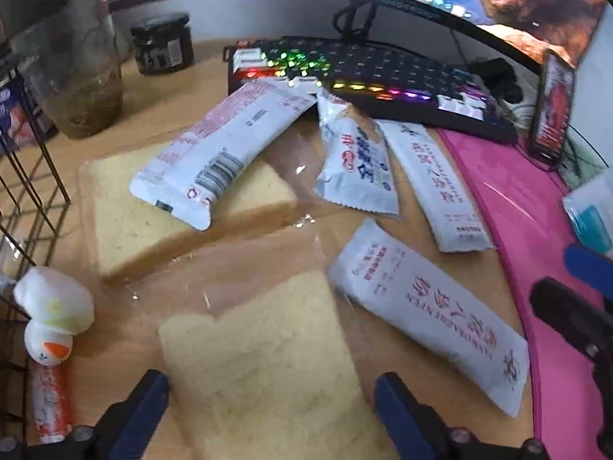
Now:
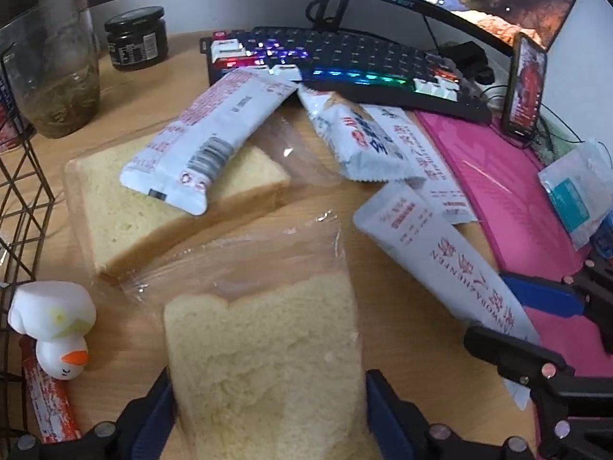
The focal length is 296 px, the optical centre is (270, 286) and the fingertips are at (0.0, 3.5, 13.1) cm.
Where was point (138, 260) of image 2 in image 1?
[141, 269]
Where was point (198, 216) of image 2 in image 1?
[202, 231]
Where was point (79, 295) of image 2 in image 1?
[78, 290]
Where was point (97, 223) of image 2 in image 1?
[105, 229]
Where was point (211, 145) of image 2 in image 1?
[220, 160]
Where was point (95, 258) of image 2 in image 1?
[100, 263]
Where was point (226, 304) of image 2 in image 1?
[220, 317]
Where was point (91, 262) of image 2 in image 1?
[96, 266]
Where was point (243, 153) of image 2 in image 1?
[253, 168]
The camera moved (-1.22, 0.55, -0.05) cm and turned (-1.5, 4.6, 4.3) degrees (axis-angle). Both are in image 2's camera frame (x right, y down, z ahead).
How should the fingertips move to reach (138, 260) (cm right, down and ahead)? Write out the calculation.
Same point in image 1: (141, 269)
Lens distortion: small
Without the rotation = (141, 269) rotated by (1.5, -4.6, -4.3) degrees = (110, 271)
Parallax in x = 110 - 138 = -28 px
Pixels from centre = 110 - 270 = -160 px
Depth = (focal length * move right - pixels from centre * move ahead) / parallax = (296 * (-1.22) - (-160) * (-0.05)) / (-28) = (-361.12 - 8) / (-28) = -369.12 / (-28) = 13.2 cm
Right of the camera ≈ -6.3 cm
Down from the camera ≈ -1.3 cm
Offset = (right, down, depth) - fingertips = (-6.3, -1.3, 13.2) - (0.0, 3.5, 13.1) = (-6.3, -4.8, 0.1) cm
Between the fingers? no
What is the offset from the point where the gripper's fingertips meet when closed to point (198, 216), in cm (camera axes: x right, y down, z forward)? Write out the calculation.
Same point in image 1: (202, 231)
Lens distortion: small
Without the rotation = (202, 231) rotated by (1.5, -4.6, -4.3) degrees = (172, 228)
Parallax in x = 172 - 198 = -26 px
Pixels from centre = 172 - 270 = -98 px
Depth = (focal length * move right - pixels from centre * move ahead) / parallax = (296 * (-1.22) - (-98) * (-0.05)) / (-26) = (-361.12 - 4.9) / (-26) = -366.02 / (-26) = 14.1 cm
Right of the camera ≈ -3.6 cm
Down from the camera ≈ -3.5 cm
Offset = (right, down, depth) - fingertips = (-3.6, -3.5, 14.1) - (0.0, 3.5, 13.1) = (-3.6, -7.0, 1.0) cm
Between the fingers? no
